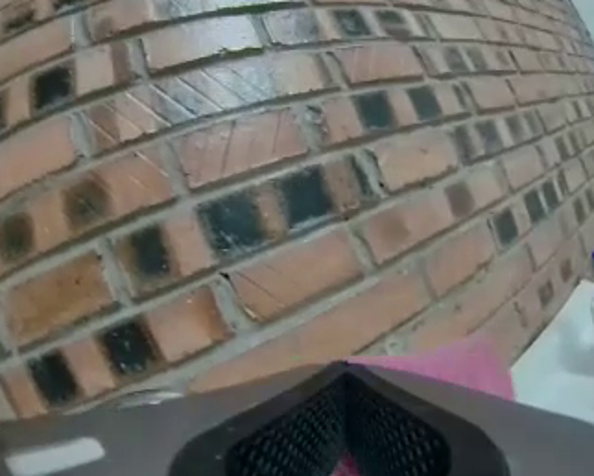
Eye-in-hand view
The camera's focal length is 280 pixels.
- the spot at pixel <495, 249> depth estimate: 28.8 centimeters.
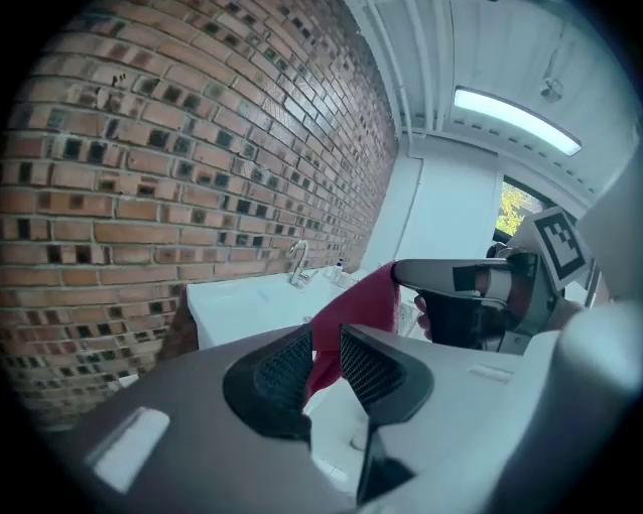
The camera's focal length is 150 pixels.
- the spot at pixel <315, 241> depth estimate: 93.3 centimeters.
